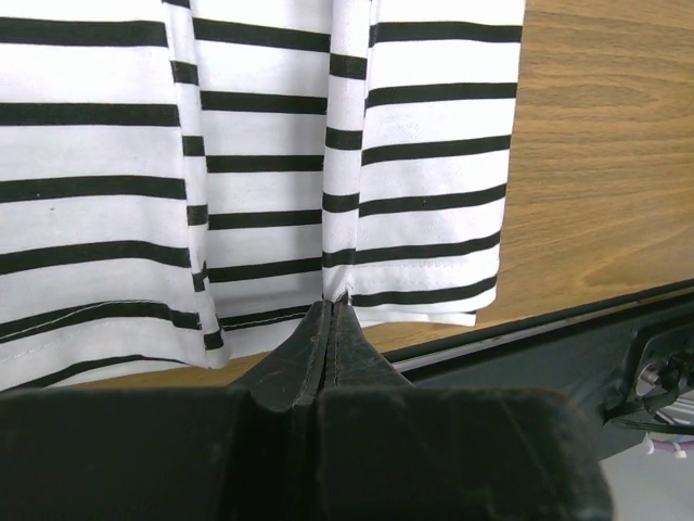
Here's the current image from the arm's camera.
The camera's distance to point (415, 81) comes out to 14 centimetres.
By my estimate, point (91, 200) is 12 centimetres from the camera.
Measured from the camera, point (611, 371) is 29 centimetres away.
